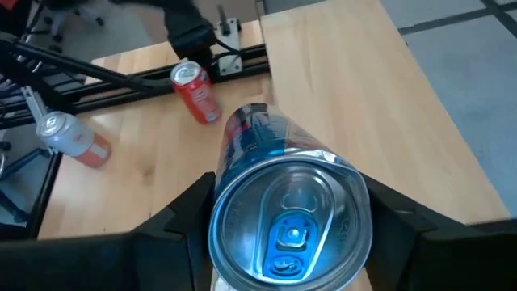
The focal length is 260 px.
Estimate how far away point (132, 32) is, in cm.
224.4
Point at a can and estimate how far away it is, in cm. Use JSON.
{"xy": [289, 230], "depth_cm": 8.0}
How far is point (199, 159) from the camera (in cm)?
51.6
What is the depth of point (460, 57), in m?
1.461
